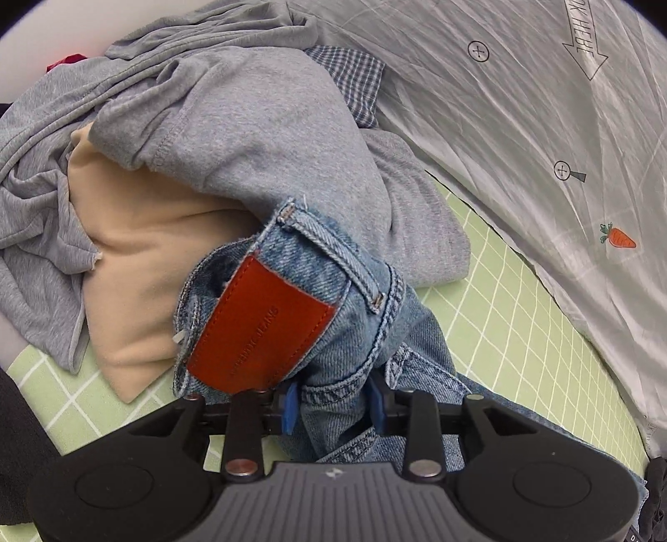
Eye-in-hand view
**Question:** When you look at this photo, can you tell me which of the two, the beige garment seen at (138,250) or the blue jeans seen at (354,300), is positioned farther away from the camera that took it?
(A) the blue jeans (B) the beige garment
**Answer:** B

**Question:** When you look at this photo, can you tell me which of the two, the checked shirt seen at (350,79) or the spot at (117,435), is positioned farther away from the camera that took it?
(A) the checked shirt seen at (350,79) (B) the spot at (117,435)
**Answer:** A

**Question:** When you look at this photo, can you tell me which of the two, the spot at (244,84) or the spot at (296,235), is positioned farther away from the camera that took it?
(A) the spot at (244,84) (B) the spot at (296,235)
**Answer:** A

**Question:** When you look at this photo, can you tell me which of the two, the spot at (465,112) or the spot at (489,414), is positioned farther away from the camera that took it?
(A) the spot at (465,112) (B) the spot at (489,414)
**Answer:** A

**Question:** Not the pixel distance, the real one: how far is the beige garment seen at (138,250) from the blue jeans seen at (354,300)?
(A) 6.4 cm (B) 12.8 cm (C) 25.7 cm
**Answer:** B

